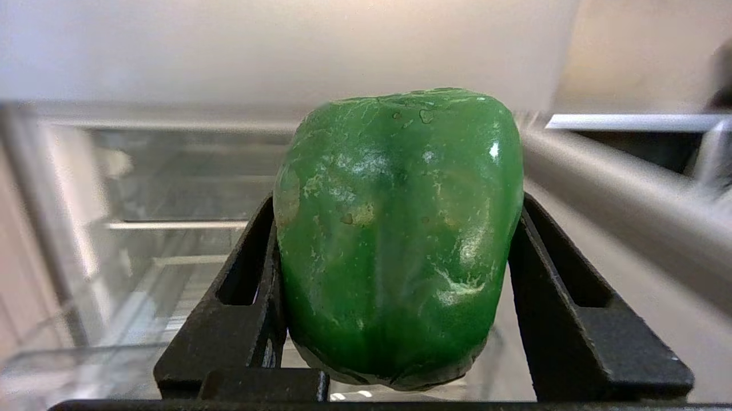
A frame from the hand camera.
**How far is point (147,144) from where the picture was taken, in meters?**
0.434 meters.

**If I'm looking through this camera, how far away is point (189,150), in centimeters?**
44.3 centimeters.

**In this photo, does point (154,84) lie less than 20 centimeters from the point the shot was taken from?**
No.

